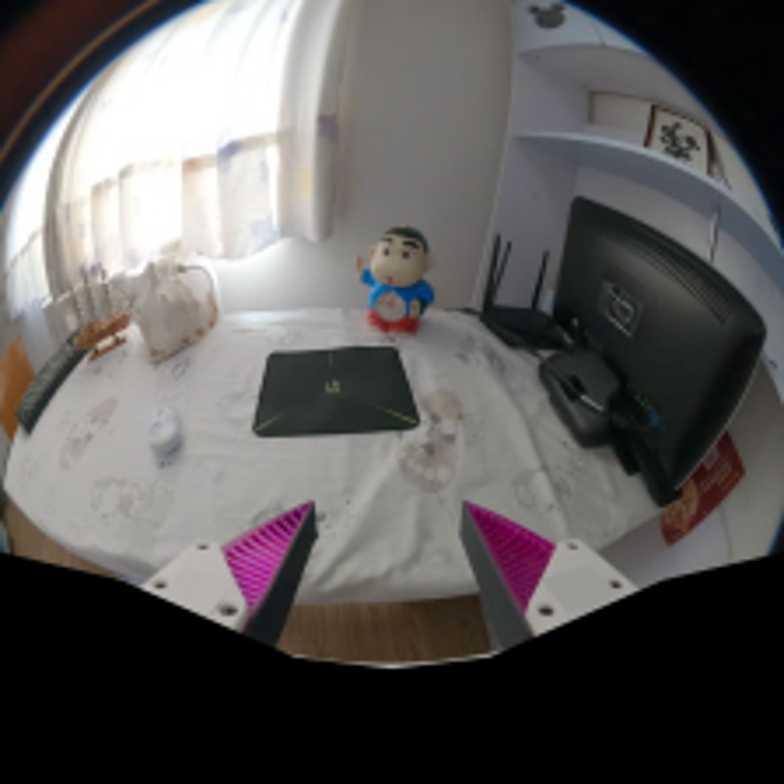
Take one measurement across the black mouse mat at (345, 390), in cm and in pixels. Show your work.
Actual size ≈ 24.7 cm
Endpoints: (262, 395), (409, 387)
Size in pixels = √((409 - 262)² + (395 - 387)²) = 147 px
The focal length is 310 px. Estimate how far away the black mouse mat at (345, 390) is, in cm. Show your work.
Depth = focal length · actual size / size in pixels = 310 · 24.7 / 147 = 52.1 cm
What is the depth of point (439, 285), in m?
0.932
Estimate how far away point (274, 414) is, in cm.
44.3
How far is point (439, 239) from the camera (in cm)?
83.1
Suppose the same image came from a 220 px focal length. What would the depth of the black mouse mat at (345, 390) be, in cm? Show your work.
Depth = focal length · actual size / size in pixels = 220 · 24.7 / 147 = 37.0 cm
